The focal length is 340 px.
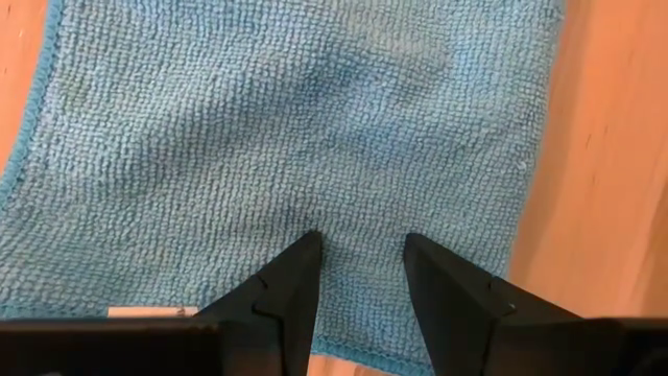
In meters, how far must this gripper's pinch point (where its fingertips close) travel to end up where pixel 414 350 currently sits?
0.036

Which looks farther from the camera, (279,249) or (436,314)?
(279,249)

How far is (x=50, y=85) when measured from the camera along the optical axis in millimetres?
96

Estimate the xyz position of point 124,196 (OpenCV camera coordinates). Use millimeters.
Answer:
(-64, 2, 101)

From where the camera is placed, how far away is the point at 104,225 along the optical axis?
101 millimetres

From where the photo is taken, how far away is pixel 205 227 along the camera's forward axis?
104mm

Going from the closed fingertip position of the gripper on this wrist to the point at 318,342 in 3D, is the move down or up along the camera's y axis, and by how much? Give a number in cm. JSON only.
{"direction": "down", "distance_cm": 2.9}

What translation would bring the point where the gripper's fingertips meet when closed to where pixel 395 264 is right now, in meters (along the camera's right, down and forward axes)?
(0.009, 0.005, 0.000)

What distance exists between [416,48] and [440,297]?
0.075 meters

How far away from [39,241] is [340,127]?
9.5 cm

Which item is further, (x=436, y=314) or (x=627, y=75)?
(x=627, y=75)

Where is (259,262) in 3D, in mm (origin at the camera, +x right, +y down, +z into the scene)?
(-24, 22, 105)

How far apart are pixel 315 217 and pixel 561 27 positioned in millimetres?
101

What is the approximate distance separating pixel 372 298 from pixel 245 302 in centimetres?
5.6

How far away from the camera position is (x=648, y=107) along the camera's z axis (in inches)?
4.53

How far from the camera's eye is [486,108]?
4.21 inches

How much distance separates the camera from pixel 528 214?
11.3 centimetres

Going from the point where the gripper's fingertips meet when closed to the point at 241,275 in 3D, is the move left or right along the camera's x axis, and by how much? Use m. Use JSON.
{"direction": "left", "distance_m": 0.039}

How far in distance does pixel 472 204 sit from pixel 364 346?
58mm

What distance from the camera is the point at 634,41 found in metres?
0.112

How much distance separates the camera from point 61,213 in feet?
0.322

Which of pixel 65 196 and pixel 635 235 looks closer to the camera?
pixel 65 196

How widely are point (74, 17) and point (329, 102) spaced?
0.249 feet

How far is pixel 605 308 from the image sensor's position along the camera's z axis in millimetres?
119

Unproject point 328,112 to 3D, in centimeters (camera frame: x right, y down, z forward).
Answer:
(-0.3, -2.5, 10.6)
